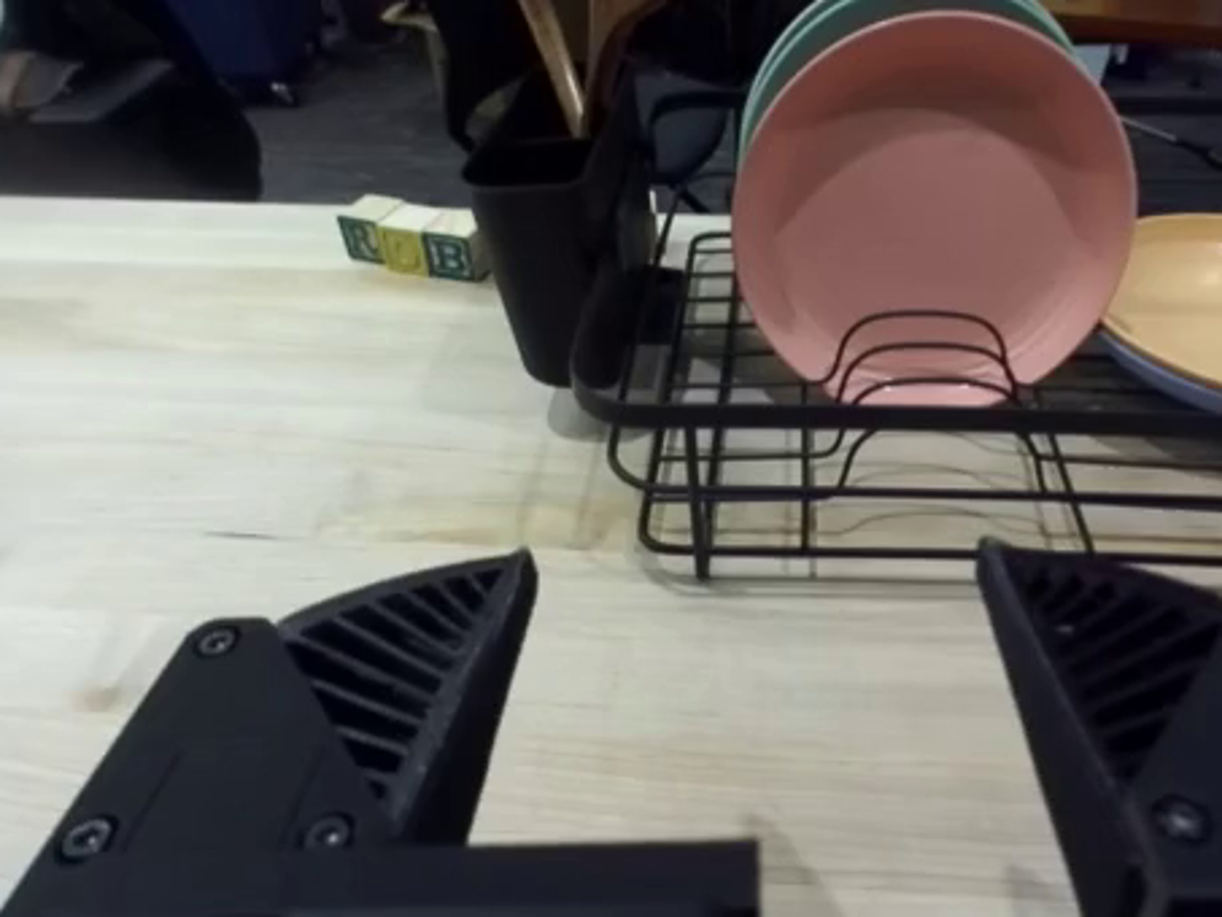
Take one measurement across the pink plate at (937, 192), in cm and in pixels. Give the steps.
Real span ≈ 17.4 cm
Edge pixels: (735, 207), (1134, 207)
Span in pixels = 1134 - 735 = 399 px
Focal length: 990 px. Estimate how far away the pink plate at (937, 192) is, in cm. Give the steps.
Depth = focal length · real span / span in pixels = 990 · 17.4 / 399 = 43.2 cm
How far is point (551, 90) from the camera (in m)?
0.492
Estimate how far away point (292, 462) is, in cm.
45.3
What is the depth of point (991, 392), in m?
0.465
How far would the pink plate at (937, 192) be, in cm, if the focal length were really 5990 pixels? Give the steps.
Depth = focal length · real span / span in pixels = 5990 · 17.4 / 399 = 261.2 cm
